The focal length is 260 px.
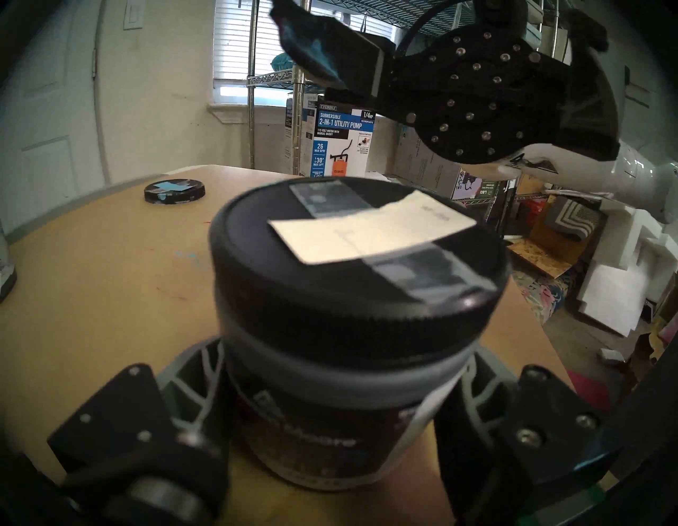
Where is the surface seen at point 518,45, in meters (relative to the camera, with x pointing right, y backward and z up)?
(0.096, -0.107, 0.115)

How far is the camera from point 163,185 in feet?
0.96

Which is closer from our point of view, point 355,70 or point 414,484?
point 414,484

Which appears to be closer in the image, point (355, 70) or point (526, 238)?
point (355, 70)

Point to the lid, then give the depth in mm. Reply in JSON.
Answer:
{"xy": [359, 279], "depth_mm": 47}

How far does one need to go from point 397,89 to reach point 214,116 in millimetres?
998

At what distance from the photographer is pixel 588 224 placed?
52.36 inches

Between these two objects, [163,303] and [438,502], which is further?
[163,303]

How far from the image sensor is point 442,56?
0.421ft

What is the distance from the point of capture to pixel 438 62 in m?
0.13

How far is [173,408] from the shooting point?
62 mm

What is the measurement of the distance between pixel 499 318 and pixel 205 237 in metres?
0.24

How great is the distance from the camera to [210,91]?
0.84m

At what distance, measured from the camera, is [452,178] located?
3.700 ft

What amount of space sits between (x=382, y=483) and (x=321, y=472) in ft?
0.09

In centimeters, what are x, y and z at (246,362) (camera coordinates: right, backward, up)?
(-2.0, -5.5, -2.2)

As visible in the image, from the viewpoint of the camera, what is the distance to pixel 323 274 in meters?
0.05

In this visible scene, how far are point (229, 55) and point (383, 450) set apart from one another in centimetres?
125.7
